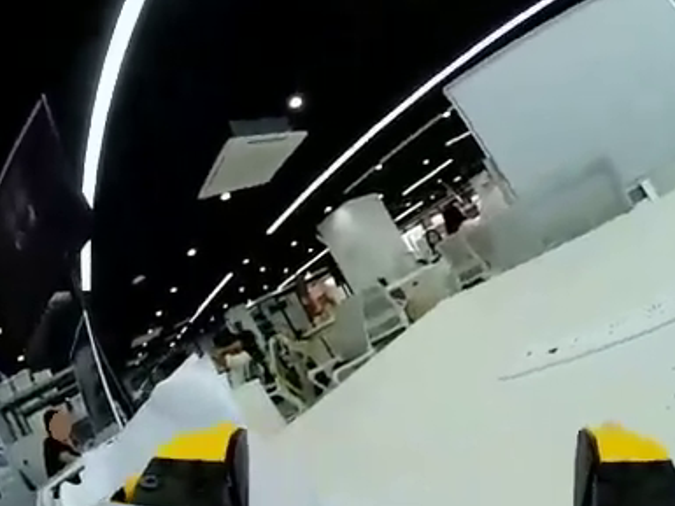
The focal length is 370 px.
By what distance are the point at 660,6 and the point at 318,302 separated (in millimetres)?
4812

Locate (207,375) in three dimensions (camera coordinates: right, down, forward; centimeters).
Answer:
(-11.8, 10.4, 29.9)

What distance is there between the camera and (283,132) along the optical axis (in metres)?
3.364

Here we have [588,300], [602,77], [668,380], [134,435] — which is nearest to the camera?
[668,380]

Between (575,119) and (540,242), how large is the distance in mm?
416

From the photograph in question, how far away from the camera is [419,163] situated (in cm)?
480.3

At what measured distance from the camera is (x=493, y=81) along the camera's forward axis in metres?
1.027

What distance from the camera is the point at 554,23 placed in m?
0.866

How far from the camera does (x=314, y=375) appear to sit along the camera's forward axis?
7.804 feet

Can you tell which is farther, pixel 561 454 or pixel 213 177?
pixel 213 177

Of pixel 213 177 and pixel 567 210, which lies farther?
pixel 213 177

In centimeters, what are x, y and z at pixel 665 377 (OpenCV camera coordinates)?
(21.2, 8.3, 16.2)

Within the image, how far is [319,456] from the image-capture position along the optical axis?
42.0 centimetres

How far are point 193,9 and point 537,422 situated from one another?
2724 millimetres

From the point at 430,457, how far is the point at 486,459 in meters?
0.064

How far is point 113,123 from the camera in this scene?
8.016 feet

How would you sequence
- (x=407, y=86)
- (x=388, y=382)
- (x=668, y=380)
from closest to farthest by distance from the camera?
(x=668, y=380) → (x=388, y=382) → (x=407, y=86)

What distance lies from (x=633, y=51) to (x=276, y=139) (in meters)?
3.017

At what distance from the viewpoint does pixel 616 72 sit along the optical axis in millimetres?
794

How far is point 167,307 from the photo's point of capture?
543.9 centimetres

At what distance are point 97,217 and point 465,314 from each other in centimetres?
384.0

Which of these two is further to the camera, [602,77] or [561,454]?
[602,77]

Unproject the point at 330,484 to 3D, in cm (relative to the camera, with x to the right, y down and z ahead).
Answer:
(-1.7, 23.5, 32.6)
